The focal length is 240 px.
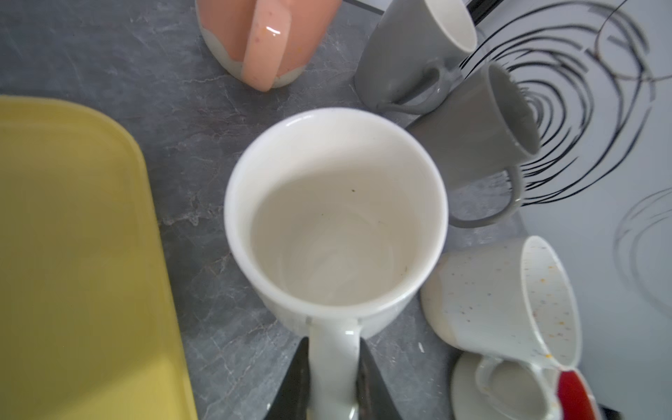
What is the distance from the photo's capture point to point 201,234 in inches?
5.83

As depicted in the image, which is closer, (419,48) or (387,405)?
(387,405)

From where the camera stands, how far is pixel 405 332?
8.50 inches

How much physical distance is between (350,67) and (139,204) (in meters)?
0.246

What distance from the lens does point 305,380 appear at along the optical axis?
6.7cm

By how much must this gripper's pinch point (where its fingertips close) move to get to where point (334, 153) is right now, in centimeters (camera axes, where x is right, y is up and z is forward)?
(0.1, 7.7, 1.3)

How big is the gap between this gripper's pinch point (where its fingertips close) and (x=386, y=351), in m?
0.129

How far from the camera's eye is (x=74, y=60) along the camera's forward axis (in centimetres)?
13.8

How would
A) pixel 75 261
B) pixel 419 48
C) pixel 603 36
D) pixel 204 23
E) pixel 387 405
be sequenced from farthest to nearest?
pixel 603 36 → pixel 419 48 → pixel 204 23 → pixel 75 261 → pixel 387 405

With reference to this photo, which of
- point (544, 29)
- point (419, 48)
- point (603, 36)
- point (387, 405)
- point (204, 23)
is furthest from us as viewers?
point (544, 29)

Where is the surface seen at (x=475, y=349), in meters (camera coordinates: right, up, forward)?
(0.118, -0.105, 0.195)

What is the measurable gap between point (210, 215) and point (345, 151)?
102mm

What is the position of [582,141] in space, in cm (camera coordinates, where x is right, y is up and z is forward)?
(40.8, 11.1, 38.4)

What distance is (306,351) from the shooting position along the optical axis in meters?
0.077

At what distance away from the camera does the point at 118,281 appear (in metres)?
0.121

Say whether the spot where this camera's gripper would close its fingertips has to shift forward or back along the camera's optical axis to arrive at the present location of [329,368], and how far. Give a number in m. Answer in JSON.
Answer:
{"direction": "back", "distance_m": 0.023}

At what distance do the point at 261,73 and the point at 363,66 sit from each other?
15.3cm

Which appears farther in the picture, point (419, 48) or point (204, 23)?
point (419, 48)

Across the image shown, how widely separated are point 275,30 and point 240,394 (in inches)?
7.40

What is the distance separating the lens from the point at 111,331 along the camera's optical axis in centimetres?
11.5

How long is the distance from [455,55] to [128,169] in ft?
0.807

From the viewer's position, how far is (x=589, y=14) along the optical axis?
35.4 cm

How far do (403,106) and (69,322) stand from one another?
26.4cm

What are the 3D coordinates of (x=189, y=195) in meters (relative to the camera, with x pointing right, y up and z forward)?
(-0.092, 0.011, 0.150)

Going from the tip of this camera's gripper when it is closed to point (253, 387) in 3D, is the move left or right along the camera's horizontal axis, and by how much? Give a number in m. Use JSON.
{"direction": "left", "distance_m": 0.048}

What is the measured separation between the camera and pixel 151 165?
0.144 meters

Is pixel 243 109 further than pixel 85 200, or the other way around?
pixel 243 109
